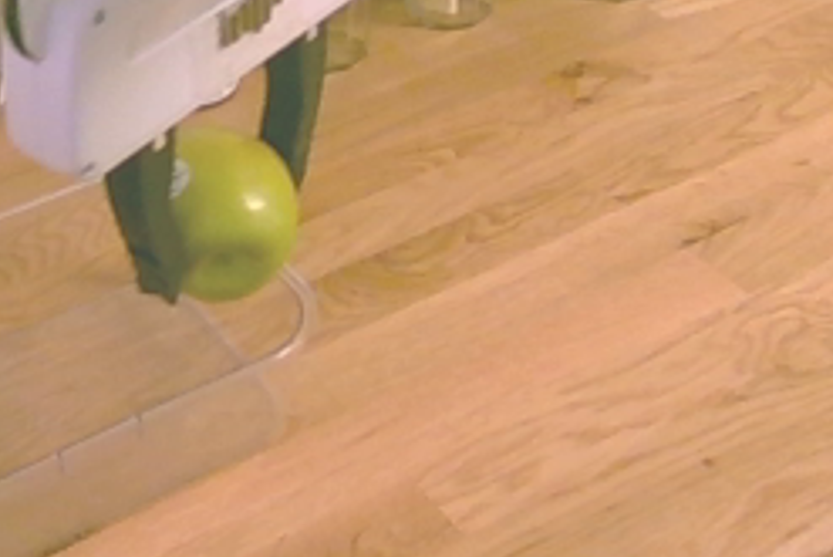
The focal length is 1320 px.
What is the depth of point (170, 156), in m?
0.499
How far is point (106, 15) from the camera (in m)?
0.422
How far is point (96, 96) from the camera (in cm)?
43.6
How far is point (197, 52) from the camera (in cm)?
47.1
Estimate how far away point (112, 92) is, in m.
0.443
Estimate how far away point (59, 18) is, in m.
0.415
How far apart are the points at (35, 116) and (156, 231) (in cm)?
9.3
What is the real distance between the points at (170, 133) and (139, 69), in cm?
4.8
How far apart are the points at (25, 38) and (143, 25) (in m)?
0.044
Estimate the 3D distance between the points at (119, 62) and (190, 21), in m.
0.036
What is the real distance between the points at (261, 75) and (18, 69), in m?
0.151
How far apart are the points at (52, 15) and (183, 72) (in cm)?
6.8
